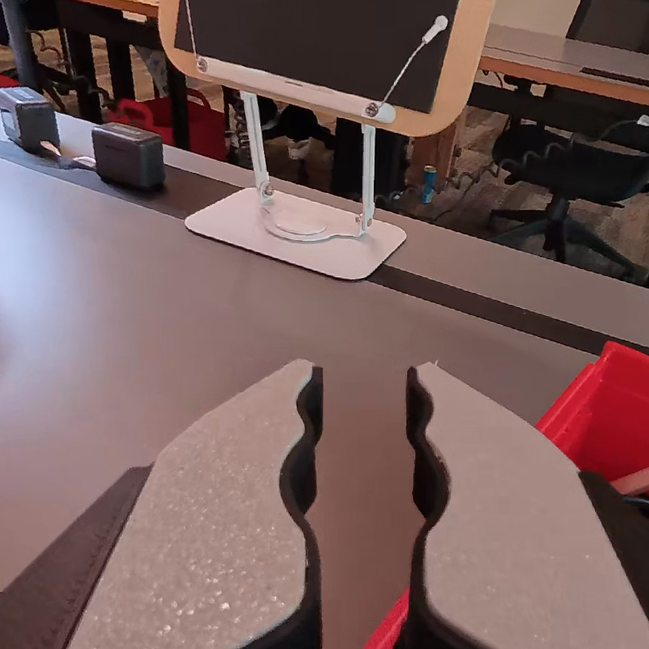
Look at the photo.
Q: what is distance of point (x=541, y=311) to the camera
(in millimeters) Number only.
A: 622
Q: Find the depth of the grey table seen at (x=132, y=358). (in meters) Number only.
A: 0.493
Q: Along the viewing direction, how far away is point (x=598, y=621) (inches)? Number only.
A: 2.5
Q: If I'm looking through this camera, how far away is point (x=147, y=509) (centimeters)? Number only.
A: 8.5
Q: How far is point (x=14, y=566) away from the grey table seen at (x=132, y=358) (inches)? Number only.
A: 7.8
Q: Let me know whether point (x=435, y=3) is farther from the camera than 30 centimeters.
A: yes
